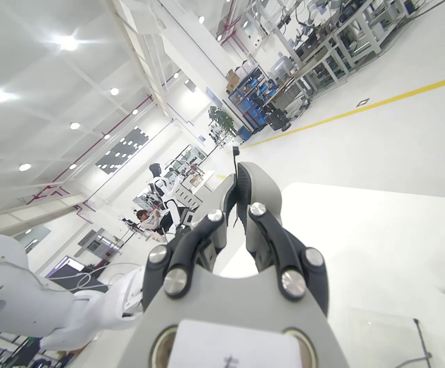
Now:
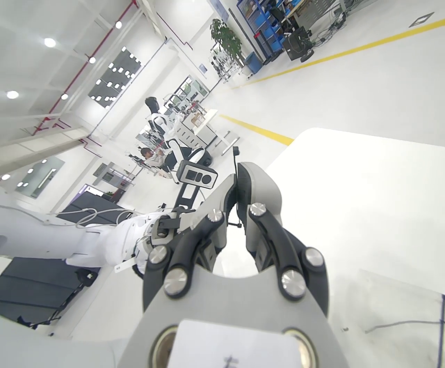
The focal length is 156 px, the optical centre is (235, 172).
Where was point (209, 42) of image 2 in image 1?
[207, 120]
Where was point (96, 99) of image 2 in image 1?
[101, 167]
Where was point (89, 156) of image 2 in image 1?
[79, 223]
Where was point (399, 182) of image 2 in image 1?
[364, 221]
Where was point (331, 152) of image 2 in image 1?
[311, 200]
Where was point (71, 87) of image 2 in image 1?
[81, 159]
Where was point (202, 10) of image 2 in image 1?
[202, 101]
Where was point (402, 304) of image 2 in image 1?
[391, 336]
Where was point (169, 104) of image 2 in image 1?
[170, 168]
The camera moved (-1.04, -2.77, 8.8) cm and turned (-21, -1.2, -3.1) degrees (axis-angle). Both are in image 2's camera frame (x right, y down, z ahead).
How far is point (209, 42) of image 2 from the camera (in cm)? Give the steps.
Same point in image 1: (207, 120)
Lens distortion: small
Without the rotation = (207, 120) rotated by (21, 1.2, 3.1) degrees = (210, 42)
Disparity in x = 210 - 209 = 1 px, too small to triangulate
Depth by eye ~ 649.8 cm
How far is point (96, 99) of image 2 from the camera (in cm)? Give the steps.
Same point in image 1: (101, 167)
Lens distortion: small
Without the rotation = (101, 167) rotated by (21, 1.2, 3.1) degrees = (97, 99)
Disparity in x = 97 - 96 = 1 px, too small to triangulate
Depth by eye ~ 631.7 cm
